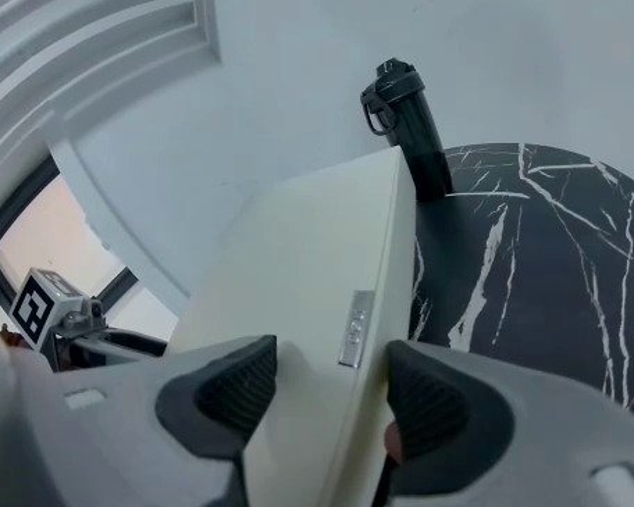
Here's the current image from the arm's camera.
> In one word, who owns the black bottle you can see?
Unknown
> How far is point (316, 224) to the spot at pixel (310, 291) in millimeters?
52 millimeters
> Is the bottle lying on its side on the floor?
No, it's standing upright.
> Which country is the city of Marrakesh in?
Marrakesh is in Morocco.
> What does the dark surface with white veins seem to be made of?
Black marble or similar stone
